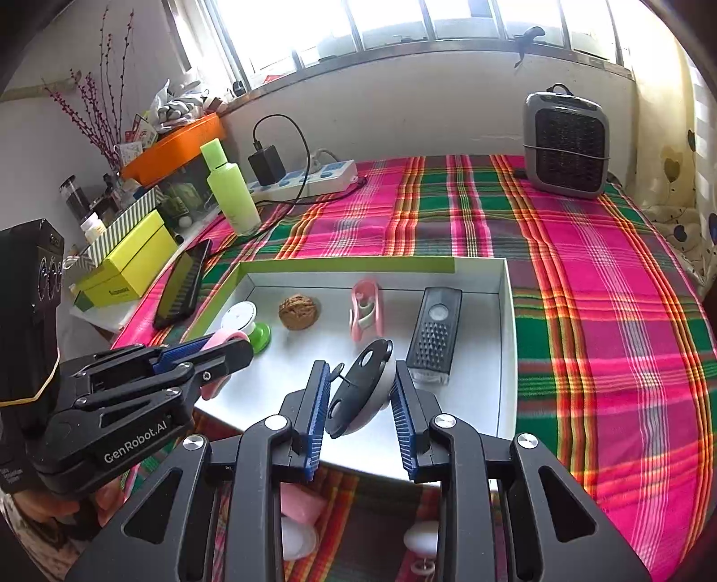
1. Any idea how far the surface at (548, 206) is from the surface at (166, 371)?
Approx. 0.391m.
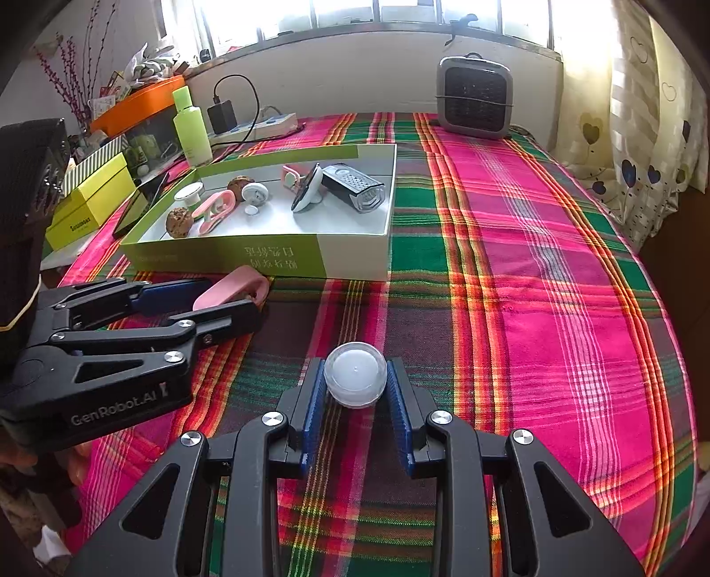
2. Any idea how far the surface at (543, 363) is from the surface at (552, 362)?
Approx. 0.007m.
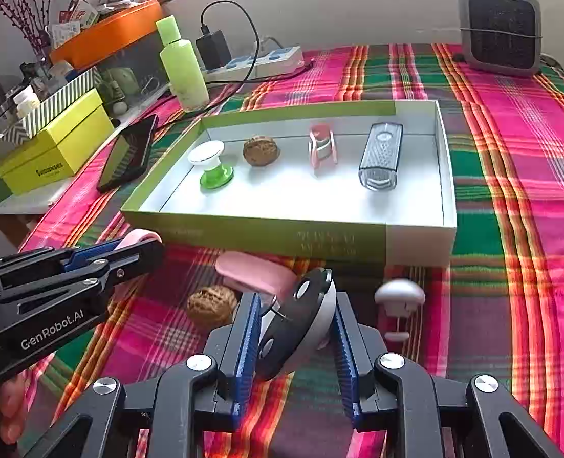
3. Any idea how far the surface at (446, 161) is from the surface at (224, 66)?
Approx. 0.453m.
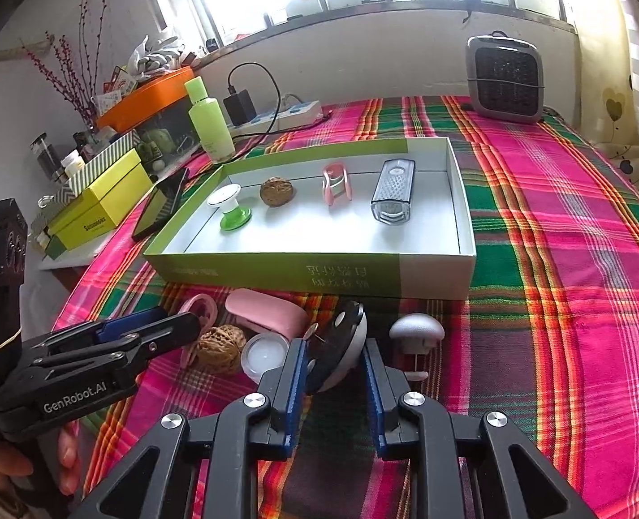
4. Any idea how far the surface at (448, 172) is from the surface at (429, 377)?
Approx. 0.174m.
